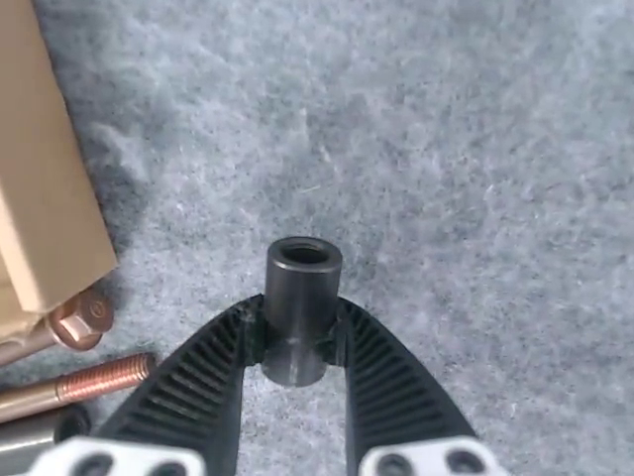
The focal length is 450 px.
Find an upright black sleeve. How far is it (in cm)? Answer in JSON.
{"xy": [302, 282], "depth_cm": 10.5}
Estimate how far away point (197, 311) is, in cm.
14.7
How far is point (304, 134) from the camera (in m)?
0.132
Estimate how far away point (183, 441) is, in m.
0.079
